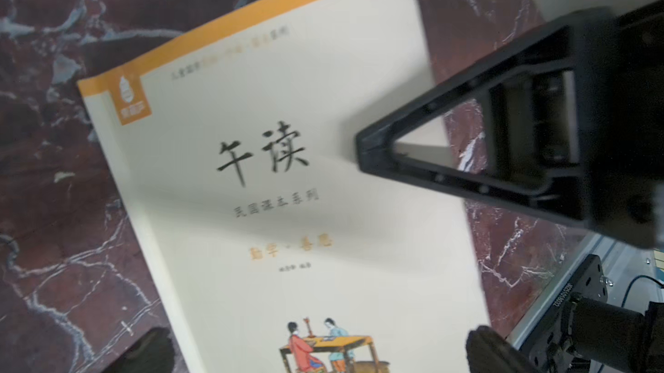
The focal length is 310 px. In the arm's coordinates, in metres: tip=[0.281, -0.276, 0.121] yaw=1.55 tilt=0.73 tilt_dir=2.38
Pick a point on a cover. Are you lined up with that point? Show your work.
Cover: pixel (284, 224)
Going straight down, the gripper lands at: (249, 278)
Gap right in the image ≈ 0.010 m
Gap up in the image ≈ 0.027 m
Image right, in the arm's axes = (cos(yaw), sin(yaw)) = (cos(1.55), sin(1.55)) = (0.021, 1.000)
Image up, in the arm's axes = (-sin(yaw), cos(yaw)) = (-1.000, 0.021)
Move = gap right × image right + gap up × image up = 0.010 × (0.021, 1.000) + 0.027 × (-1.000, 0.021) = (-0.027, 0.011) m
Goal = tip + move = (0.281, -0.276) + (-0.027, 0.011) = (0.254, -0.265) m
Distance to move = √((-0.027)² + 0.011²) = 0.029 m
Lined up (within 0.02 m)? 0.029 ≥ 0.02, so no
